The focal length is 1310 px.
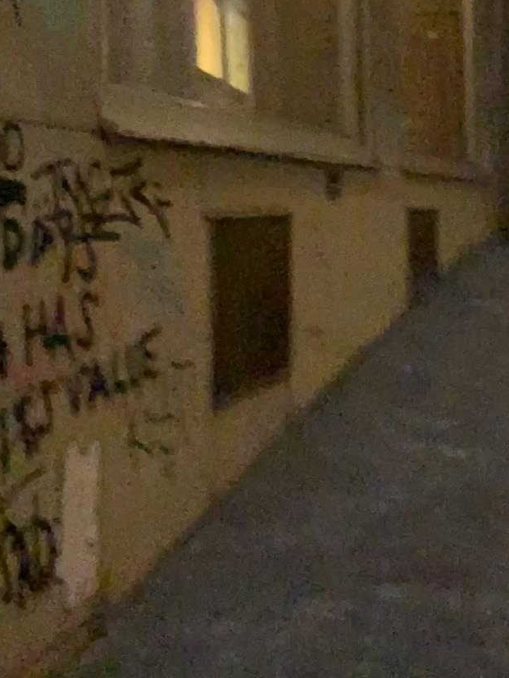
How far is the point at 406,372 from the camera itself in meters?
3.96

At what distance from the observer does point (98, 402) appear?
2.23 m

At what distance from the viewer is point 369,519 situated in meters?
2.77

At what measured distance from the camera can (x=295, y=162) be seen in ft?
10.8

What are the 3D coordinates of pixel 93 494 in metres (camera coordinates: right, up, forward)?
(-0.26, -0.25, 2.21)

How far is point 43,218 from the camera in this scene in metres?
2.03

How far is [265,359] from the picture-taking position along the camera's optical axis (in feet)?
10.2

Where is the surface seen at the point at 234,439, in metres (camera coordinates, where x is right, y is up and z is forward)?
(-0.04, -0.22, 2.91)

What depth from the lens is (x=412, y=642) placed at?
221cm

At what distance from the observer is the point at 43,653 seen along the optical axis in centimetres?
207

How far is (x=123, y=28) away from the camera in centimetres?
231
